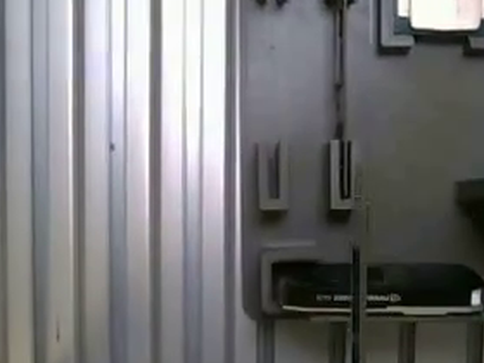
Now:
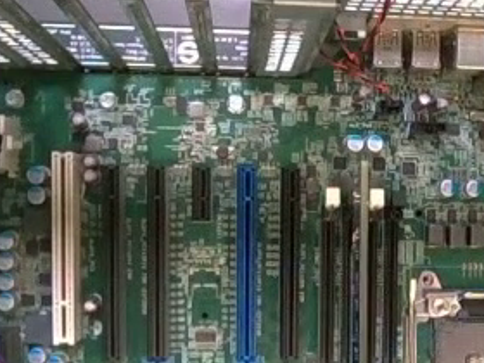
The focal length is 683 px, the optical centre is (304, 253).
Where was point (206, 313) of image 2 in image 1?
out of view
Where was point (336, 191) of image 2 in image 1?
out of view
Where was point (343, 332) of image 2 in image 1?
out of view
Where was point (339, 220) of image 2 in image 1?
out of view
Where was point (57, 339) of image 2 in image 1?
out of view
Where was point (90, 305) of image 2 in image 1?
out of view
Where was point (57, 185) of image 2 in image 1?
out of view
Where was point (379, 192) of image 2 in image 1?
out of view
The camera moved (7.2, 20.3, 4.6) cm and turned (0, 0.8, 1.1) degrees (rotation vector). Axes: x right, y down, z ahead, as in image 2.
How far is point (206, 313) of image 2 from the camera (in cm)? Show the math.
In image 1: out of view, so can't triangulate
Estimated depth ≈ 32.2 cm
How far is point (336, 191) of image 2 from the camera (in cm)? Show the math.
In image 1: out of view, so can't triangulate
Estimated depth ≈ 30.7 cm
